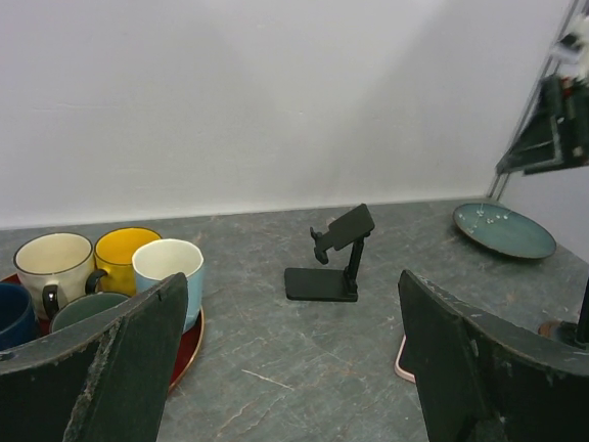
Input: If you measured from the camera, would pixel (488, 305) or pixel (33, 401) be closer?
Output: pixel (33, 401)
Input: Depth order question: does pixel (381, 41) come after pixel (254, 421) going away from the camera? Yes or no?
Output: Yes
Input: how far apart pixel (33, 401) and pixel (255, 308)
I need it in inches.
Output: 21.3
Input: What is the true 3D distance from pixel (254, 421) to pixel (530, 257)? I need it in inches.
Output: 24.6
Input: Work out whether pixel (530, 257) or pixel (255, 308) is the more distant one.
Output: pixel (530, 257)
